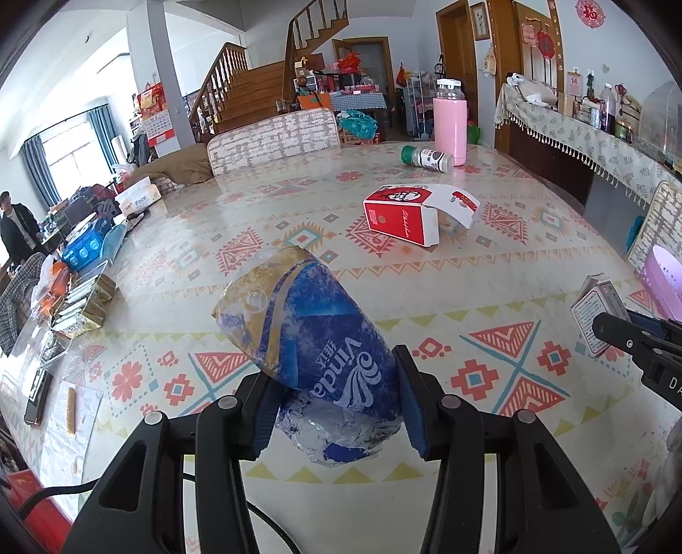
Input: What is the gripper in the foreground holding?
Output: It is holding a crumpled blue Vinda package.
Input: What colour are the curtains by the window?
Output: Greyish blue
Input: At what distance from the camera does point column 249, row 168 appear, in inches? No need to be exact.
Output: 27 inches
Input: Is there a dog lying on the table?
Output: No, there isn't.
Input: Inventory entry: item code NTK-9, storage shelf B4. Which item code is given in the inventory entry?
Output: The item code is NTK-9.
